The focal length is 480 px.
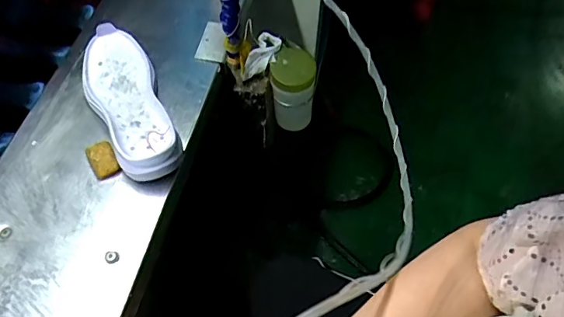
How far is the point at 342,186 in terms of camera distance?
1418 millimetres

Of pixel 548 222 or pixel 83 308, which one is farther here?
pixel 83 308

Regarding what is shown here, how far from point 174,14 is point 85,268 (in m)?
0.443

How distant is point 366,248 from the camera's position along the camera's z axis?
1.441 meters

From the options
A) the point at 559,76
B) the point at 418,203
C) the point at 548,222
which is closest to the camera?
the point at 548,222

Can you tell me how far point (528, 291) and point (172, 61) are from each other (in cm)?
59.9

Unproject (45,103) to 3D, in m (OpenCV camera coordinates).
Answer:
(-0.333, -0.077, 0.678)

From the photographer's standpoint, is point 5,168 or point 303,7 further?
point 303,7

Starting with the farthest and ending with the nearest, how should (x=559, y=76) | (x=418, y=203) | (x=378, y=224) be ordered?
(x=559, y=76)
(x=418, y=203)
(x=378, y=224)

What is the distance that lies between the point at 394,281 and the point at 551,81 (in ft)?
6.268

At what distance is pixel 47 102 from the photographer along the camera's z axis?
67.8cm

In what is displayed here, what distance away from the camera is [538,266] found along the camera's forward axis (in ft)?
0.950

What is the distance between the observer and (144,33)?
776mm

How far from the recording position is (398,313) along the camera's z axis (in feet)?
1.175

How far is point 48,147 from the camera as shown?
0.644 meters

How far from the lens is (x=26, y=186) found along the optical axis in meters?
0.612

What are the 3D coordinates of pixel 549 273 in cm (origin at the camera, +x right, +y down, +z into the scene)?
(15.7, 6.8, 28.3)

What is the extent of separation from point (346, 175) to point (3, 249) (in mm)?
994

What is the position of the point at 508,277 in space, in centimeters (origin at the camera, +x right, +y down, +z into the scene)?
(13.9, 7.3, 29.5)

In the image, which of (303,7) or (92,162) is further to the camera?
(303,7)

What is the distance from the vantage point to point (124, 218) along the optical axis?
58.6cm

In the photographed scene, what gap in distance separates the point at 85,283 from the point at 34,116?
263 millimetres

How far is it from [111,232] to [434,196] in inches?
53.92
